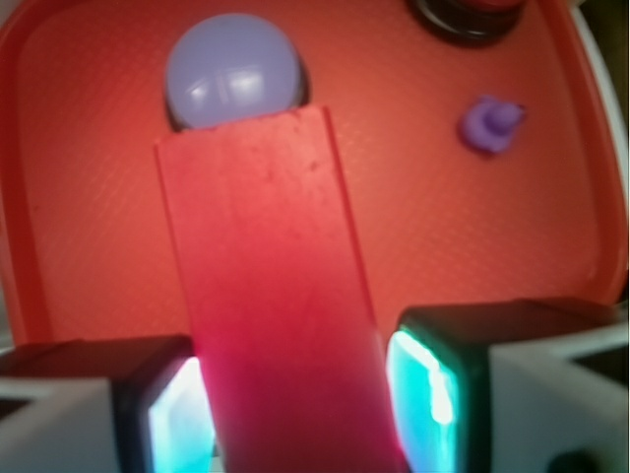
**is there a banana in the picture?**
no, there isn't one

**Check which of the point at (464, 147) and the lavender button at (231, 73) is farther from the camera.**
The point at (464, 147).

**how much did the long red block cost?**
the photo doesn't show a price, so i can't tell.

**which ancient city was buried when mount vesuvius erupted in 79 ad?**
pompeii was buried by that eruption, along with nearby herculaneum.

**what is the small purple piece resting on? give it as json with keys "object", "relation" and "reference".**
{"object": "small purple piece", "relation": "on", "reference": "red tray"}

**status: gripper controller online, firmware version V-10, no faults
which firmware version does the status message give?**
the firmware version is V-10.

